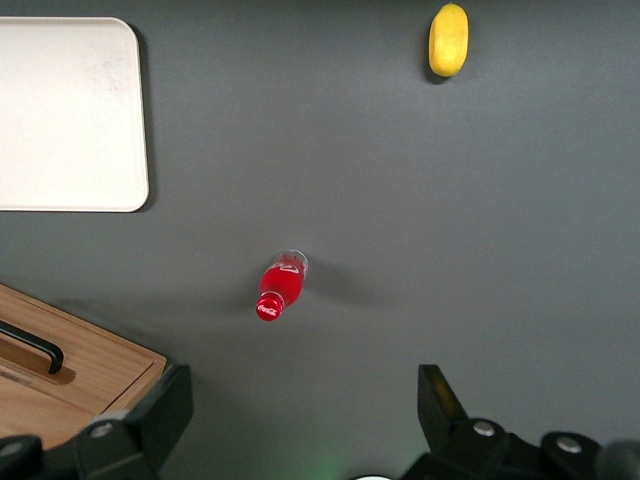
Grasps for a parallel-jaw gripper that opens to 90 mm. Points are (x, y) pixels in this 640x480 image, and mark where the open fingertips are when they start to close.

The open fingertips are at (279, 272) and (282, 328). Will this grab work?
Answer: Yes

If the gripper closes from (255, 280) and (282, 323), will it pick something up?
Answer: Yes

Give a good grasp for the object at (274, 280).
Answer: [[241, 295], [304, 298]]

